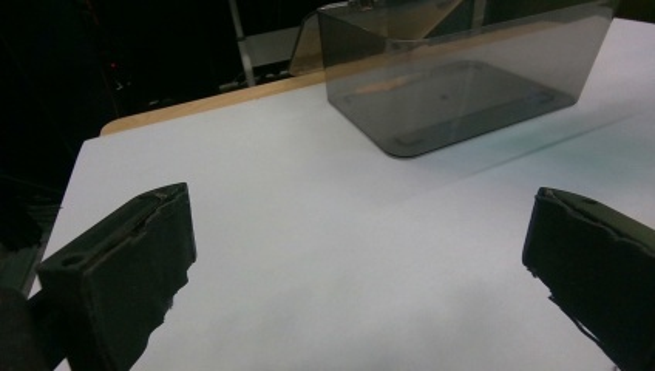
Comparing the box at pixel [454, 85] and pixel [584, 283], the smaller distance from the camera belongs to pixel [584, 283].
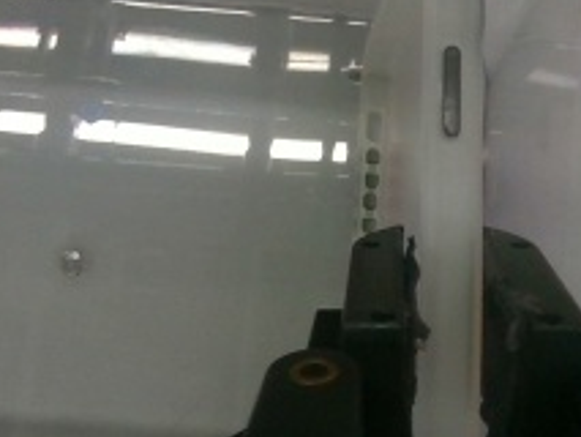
Comparing pixel [388, 288] and pixel [34, 238], the smaller distance from the camera belongs to pixel [388, 288].
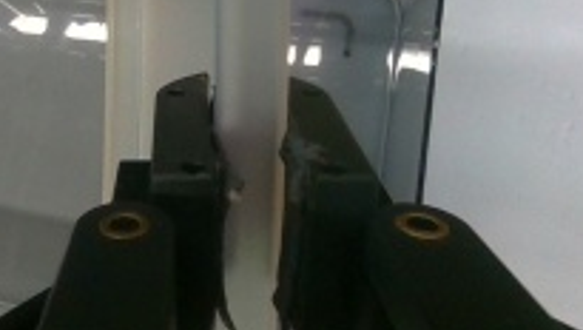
Comparing pixel [18, 172] and pixel [359, 200], the smaller distance from the camera belongs to pixel [359, 200].
